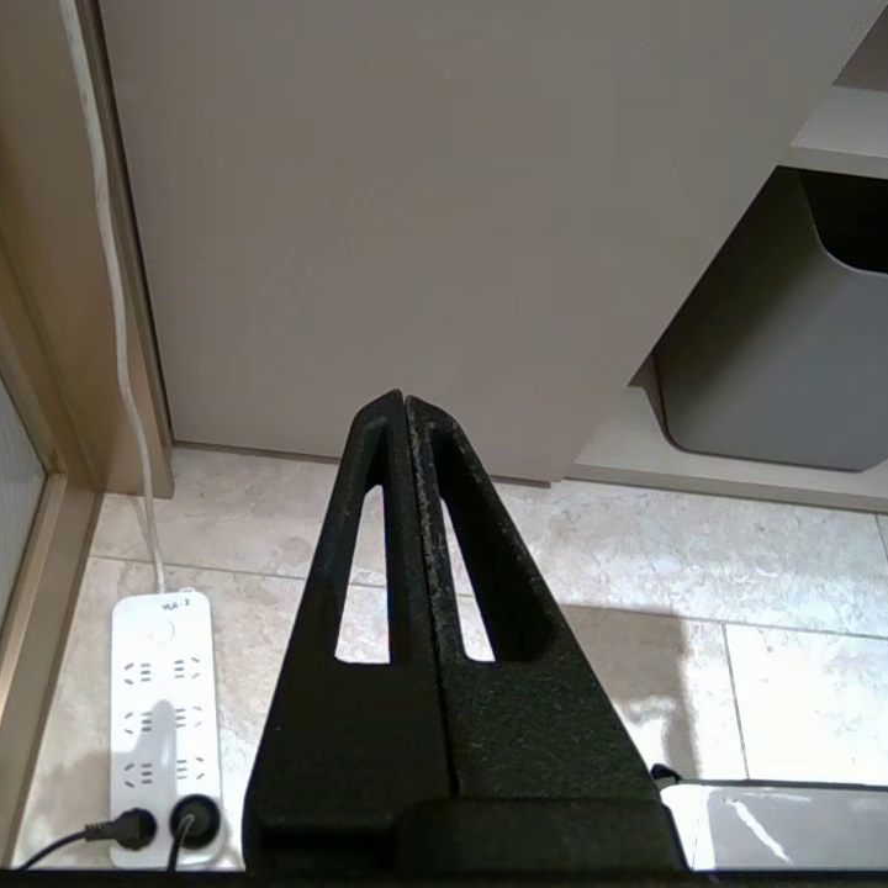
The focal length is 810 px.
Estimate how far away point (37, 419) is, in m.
0.626
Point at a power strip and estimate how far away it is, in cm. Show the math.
Position in the image: (162, 624)
Edges: (110, 728), (217, 728)
Span in pixels = 217 - 110 = 107 px
True span ≈ 9.2 cm
Distance from the camera = focal length × true span / span in pixels = 810 × 9.2 / 107 = 69.6 cm
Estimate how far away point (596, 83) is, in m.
0.443
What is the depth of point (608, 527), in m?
0.844
